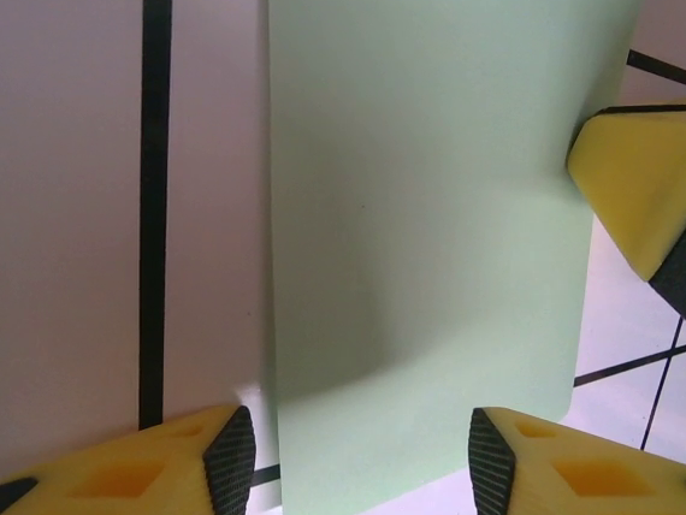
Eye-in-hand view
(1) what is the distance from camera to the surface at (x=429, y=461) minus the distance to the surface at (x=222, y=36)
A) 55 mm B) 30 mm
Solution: A
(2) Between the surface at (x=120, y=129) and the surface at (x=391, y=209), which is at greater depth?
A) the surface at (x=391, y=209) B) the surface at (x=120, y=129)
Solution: A
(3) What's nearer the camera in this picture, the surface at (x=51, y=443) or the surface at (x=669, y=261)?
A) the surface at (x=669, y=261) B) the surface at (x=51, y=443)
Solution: B
